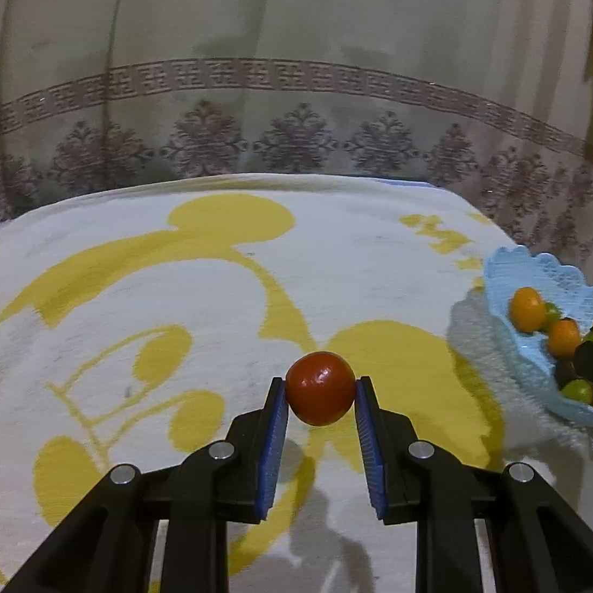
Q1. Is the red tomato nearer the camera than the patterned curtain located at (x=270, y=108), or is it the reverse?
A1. The red tomato, I think.

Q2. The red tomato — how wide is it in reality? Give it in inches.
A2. 1.0 inches, roughly.

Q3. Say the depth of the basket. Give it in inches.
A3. Somewhere near 11.3 inches.

